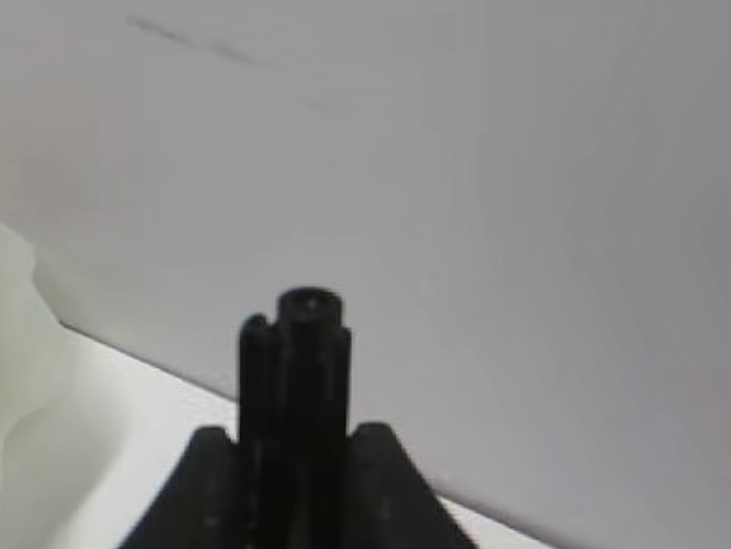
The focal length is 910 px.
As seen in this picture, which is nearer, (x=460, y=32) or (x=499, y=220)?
(x=460, y=32)

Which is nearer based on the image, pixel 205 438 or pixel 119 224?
pixel 205 438

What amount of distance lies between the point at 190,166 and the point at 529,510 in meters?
0.174

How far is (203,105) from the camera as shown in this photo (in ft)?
0.948

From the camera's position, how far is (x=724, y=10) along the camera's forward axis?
21.0cm

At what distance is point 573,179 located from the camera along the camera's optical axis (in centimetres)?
25.0

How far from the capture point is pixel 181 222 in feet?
1.070

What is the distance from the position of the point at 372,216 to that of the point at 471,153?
4.2 cm

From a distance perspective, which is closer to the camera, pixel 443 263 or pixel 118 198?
pixel 443 263

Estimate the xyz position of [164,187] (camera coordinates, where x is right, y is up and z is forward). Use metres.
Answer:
(-0.071, 0.031, 0.319)

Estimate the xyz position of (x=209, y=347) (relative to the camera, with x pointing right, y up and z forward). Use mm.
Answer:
(-63, -29, 363)

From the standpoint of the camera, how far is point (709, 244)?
0.805ft

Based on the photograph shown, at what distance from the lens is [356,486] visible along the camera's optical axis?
10.2cm

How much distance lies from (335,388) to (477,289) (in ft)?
0.591

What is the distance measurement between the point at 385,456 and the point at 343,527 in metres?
0.012

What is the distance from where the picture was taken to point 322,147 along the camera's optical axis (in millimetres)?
279

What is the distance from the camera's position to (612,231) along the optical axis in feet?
0.836
